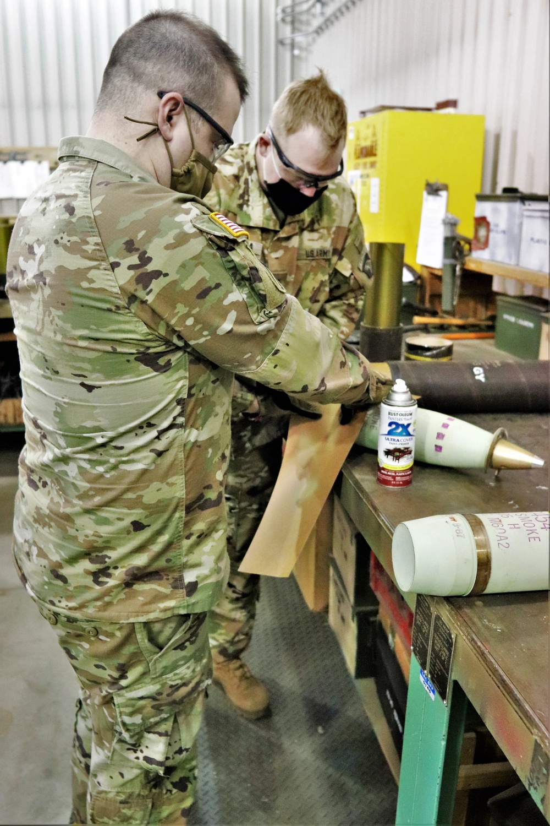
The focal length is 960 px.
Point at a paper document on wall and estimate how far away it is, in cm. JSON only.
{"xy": [432, 229], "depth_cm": 361.7}
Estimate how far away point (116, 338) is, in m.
1.828
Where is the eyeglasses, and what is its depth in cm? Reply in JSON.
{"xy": [303, 175], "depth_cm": 245.7}
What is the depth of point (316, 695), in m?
2.853
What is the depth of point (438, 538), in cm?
178.9
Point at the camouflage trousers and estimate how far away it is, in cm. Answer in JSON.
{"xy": [240, 535], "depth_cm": 266.4}
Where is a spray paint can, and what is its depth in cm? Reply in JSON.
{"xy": [396, 437], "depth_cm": 212.2}
